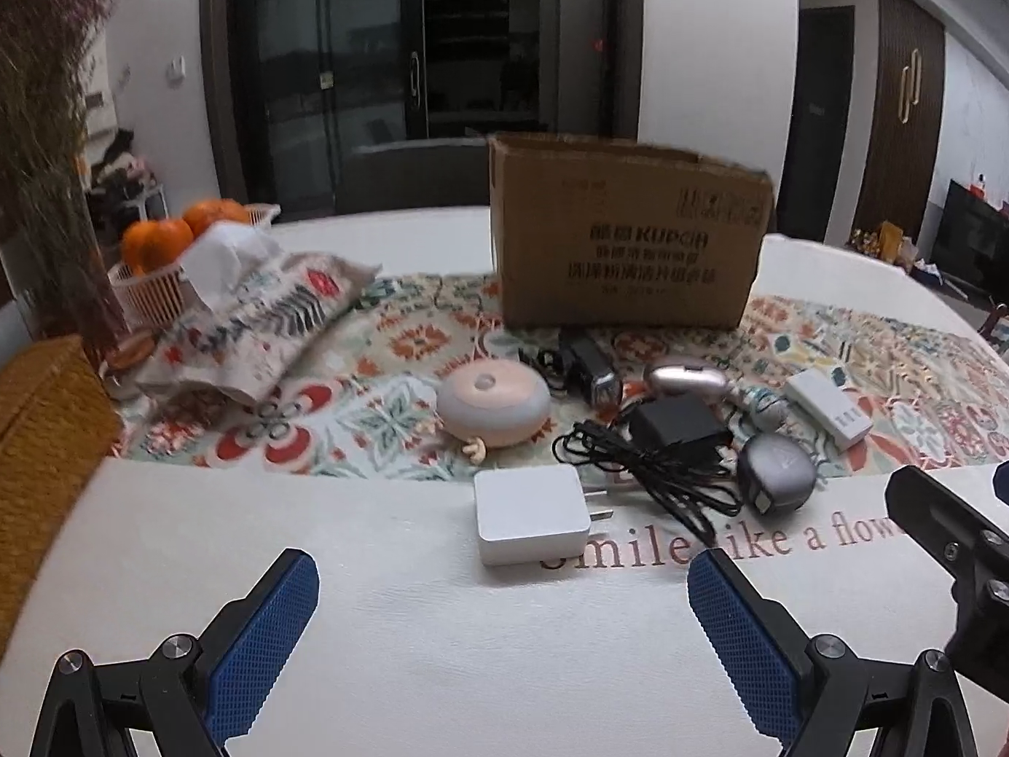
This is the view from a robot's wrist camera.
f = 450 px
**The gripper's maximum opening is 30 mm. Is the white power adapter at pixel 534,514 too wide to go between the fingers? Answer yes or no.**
Yes

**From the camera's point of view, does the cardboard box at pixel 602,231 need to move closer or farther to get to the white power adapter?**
Closer

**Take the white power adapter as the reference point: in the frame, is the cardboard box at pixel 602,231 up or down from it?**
Up

